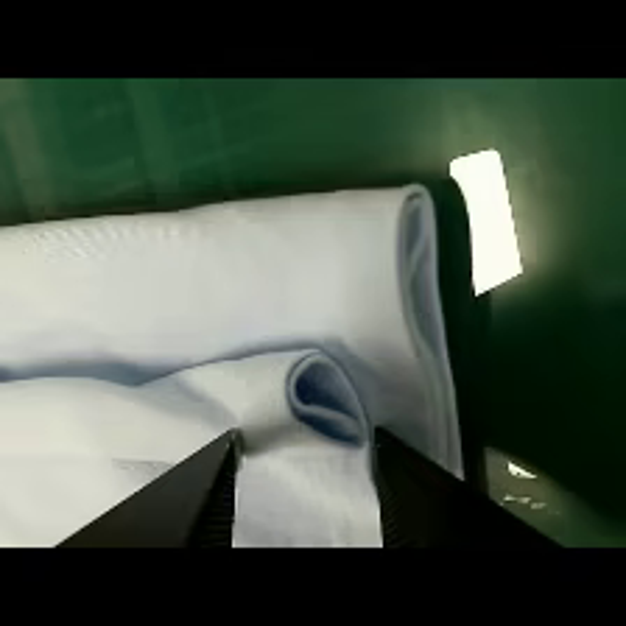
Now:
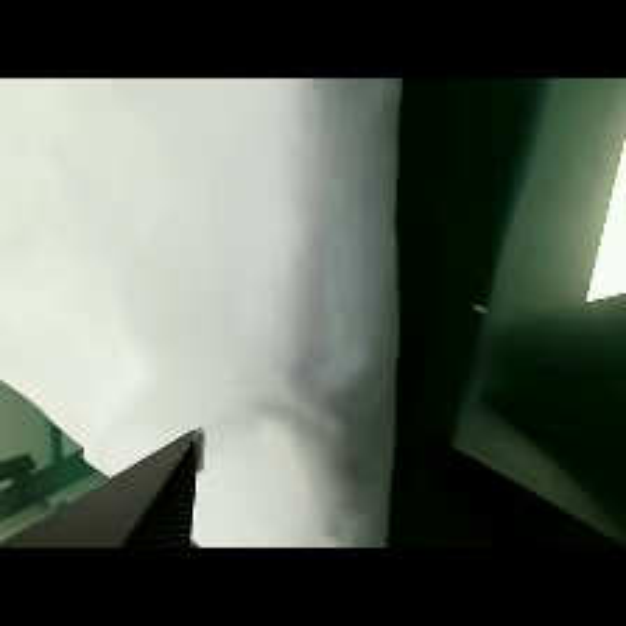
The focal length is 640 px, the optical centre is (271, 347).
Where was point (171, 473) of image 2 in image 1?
on the gripper
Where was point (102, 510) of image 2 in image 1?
on the gripper
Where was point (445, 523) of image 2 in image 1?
on the gripper
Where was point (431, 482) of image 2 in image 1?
on the gripper
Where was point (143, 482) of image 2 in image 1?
on the gripper
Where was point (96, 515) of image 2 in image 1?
on the gripper
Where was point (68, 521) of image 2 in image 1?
on the gripper
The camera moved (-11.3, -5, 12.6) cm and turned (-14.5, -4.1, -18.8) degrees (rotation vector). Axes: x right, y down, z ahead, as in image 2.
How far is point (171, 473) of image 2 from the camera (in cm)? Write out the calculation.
In image 1: it moves with the camera, so can't triangulate
Depth by eye ≈ 14.0 cm
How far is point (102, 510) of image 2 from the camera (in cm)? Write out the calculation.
In image 1: it moves with the camera, so can't triangulate
Depth by eye ≈ 11.9 cm
